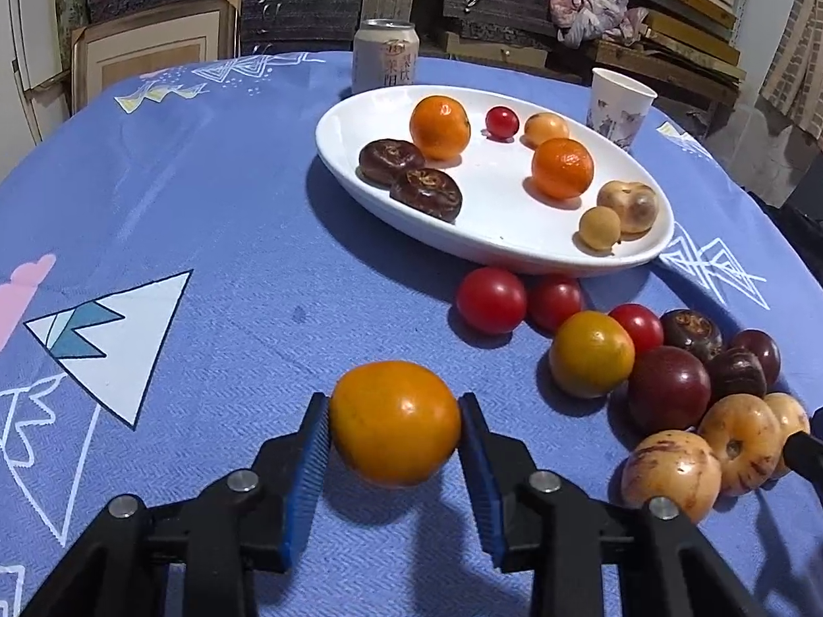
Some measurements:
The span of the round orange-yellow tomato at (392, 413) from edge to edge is 3.5 cm.
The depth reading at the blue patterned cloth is 17.9 cm.
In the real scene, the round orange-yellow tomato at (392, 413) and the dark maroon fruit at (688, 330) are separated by 17.4 cm, point to point.
